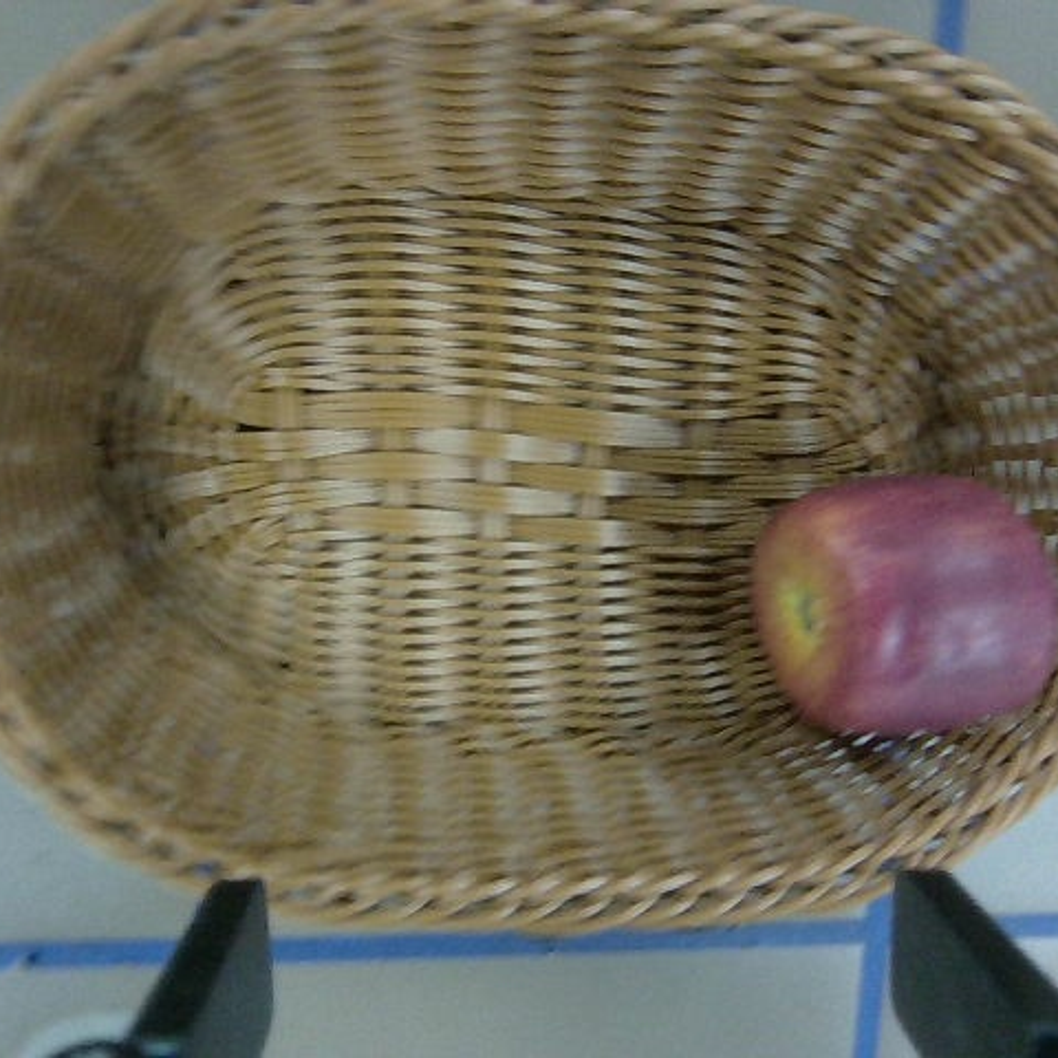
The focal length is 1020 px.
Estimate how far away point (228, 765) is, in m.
0.29
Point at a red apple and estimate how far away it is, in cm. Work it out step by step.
Location: (907, 607)
Edge pixels: (905, 477), (905, 732)
Apparent span = 732 - 477 = 255 px
Physical span: about 7.5 cm
Distance = focal length * physical span / apparent span = 1020 * 7.5 / 255 = 30.0 cm
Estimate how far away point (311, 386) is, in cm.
31.0
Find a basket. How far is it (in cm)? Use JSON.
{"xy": [373, 362], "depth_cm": 31.3}
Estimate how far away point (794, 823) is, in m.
0.31
